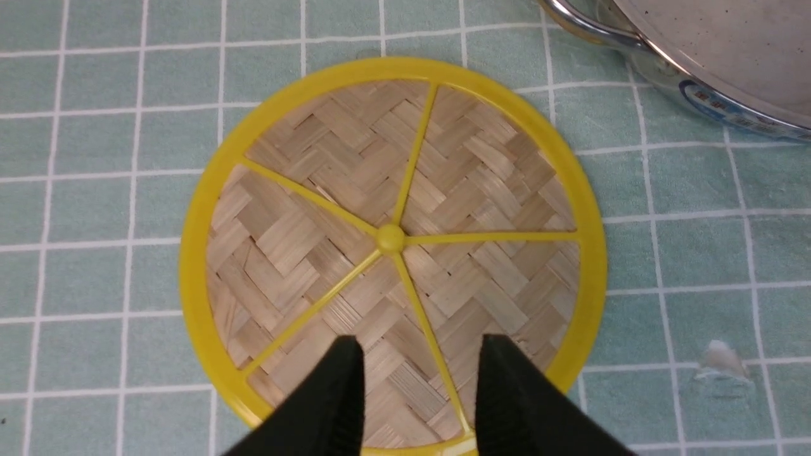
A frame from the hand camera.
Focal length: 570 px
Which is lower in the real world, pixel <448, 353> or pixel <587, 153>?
Pixel <587, 153>.
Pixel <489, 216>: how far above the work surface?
About 28 mm.
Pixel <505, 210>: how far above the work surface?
About 26 mm.
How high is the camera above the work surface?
About 306 mm.
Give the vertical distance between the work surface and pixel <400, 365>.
About 28 mm.
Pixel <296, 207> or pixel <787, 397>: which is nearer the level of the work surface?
Pixel <787, 397>.
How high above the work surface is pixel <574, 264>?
About 20 mm.
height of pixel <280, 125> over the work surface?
About 19 mm.
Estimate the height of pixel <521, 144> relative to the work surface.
About 20 mm.
